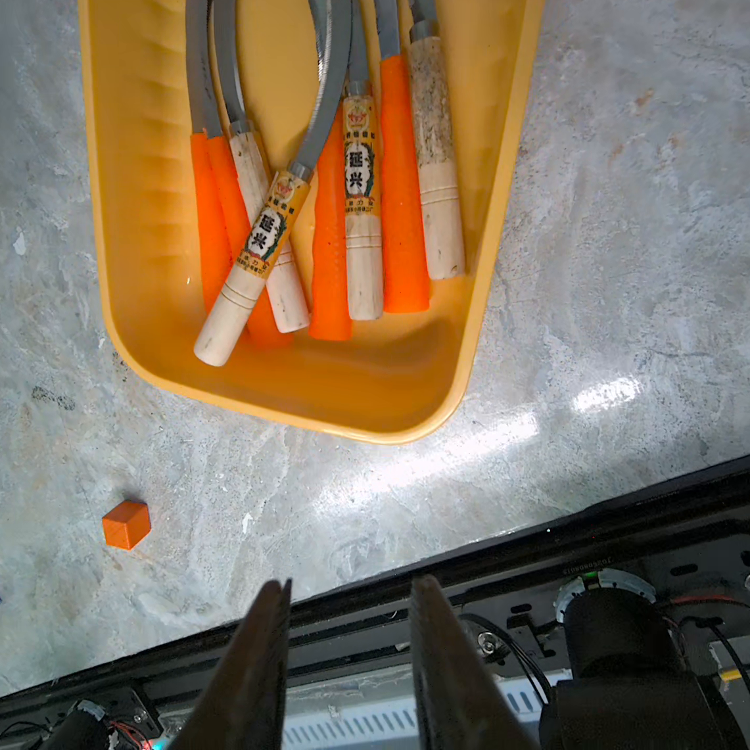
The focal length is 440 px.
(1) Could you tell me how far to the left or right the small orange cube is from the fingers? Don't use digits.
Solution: Left by twenty-one centimetres
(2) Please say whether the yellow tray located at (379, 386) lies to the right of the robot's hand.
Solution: Yes
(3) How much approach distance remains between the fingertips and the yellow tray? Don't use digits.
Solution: Twenty centimetres
